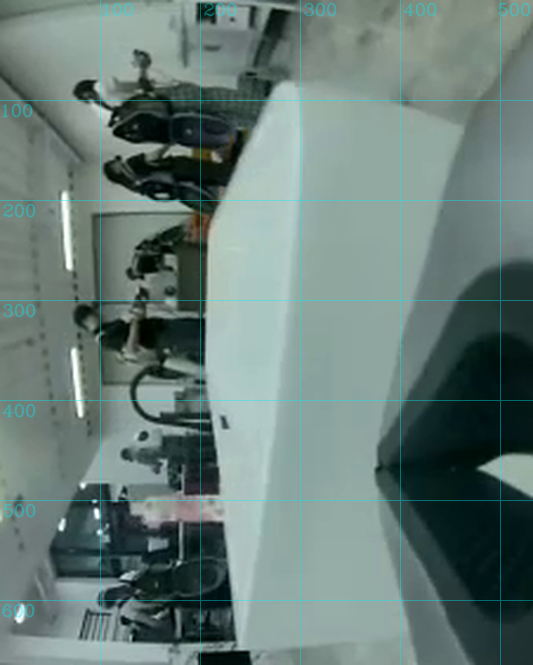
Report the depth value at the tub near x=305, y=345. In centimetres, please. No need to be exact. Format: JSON {"estimate_cm": 34}
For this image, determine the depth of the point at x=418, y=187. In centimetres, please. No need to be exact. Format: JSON {"estimate_cm": 33}
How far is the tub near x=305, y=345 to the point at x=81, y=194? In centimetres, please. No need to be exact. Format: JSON {"estimate_cm": 664}
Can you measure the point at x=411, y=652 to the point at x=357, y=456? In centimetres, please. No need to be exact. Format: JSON {"estimate_cm": 95}
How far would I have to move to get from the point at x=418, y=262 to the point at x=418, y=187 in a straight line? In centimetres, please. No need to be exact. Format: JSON {"estimate_cm": 7}
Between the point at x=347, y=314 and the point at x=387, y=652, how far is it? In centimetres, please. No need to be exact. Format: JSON {"estimate_cm": 122}
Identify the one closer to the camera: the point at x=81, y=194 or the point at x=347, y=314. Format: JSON {"estimate": "point at x=347, y=314"}
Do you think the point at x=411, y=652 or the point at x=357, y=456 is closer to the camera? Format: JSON {"estimate": "point at x=357, y=456"}
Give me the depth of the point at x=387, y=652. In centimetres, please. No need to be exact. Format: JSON {"estimate_cm": 86}
